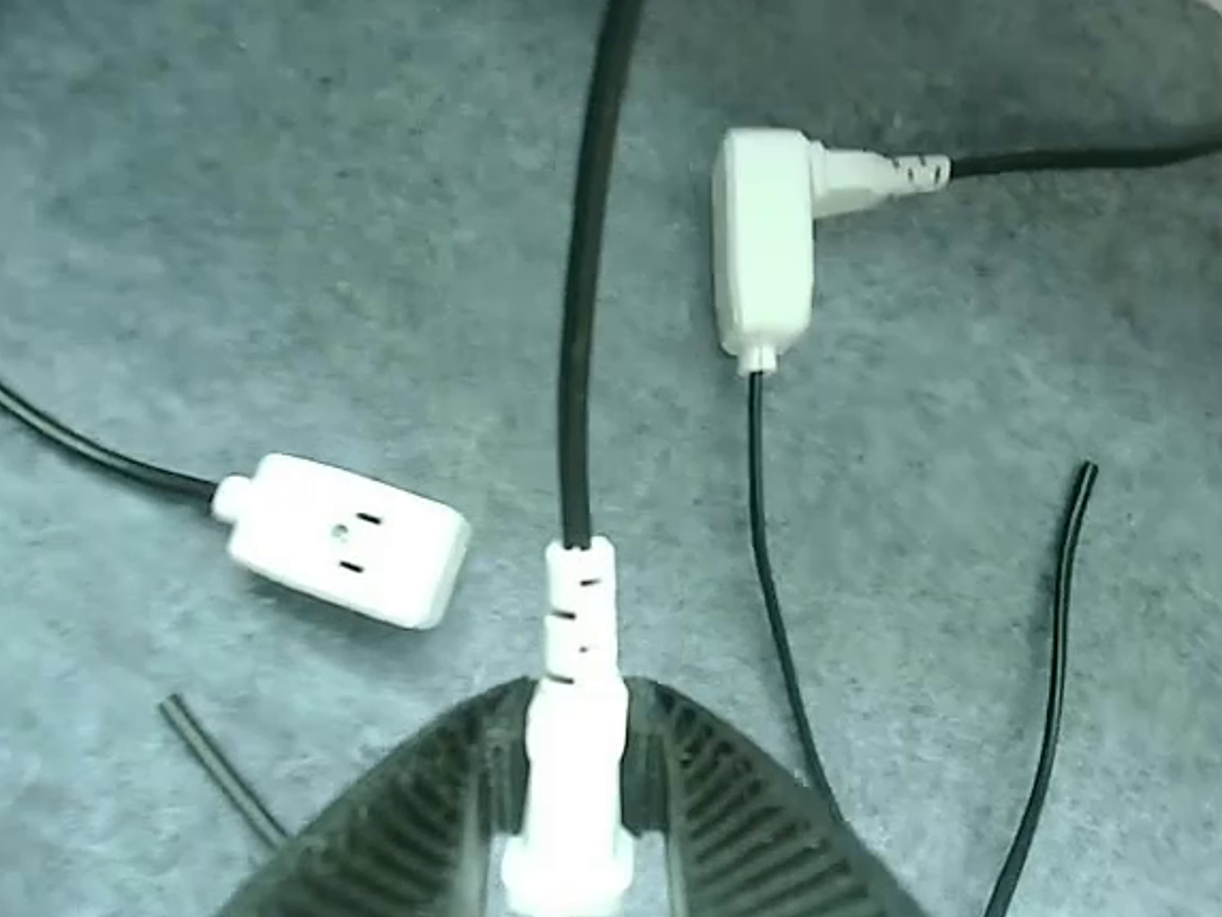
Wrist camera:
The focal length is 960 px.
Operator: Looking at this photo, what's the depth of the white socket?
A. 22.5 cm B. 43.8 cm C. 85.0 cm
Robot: A
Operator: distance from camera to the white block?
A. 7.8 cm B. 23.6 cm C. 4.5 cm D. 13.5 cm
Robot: B
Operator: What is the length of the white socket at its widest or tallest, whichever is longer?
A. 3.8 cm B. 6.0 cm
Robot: B
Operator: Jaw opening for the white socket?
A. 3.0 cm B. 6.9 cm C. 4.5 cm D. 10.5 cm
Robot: A
